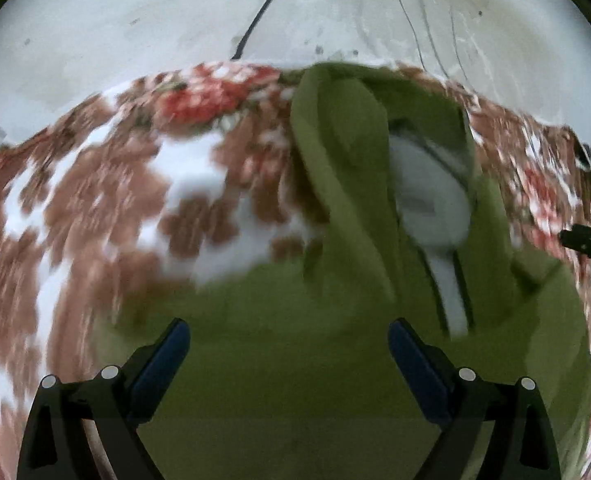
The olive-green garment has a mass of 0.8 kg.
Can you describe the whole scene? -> An olive-green garment with what looks like a hood and a grey inner section is spread over a white cloth with brown and red flowers. Two black gripper fingers with dark blue pads reach in from the bottom of the view. A pale, marked surface with a few dark, thin lines is visible along the top.
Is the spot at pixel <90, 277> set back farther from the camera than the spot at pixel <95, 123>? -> No
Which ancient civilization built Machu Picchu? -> The Inca civilization built Machu Picchu.
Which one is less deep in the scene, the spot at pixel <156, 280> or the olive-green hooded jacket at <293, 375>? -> olive-green hooded jacket at <293, 375>
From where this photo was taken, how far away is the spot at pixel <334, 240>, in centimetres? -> 20.1
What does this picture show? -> A two-fingered gripper is held over an olive-green garment lying on a floral-patterned cloth.
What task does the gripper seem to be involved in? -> Handling or folding a garment
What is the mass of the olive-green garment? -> The olive-green garment has a mass of 0.8 kg.
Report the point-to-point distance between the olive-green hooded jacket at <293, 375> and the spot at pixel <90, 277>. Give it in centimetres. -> 21.5
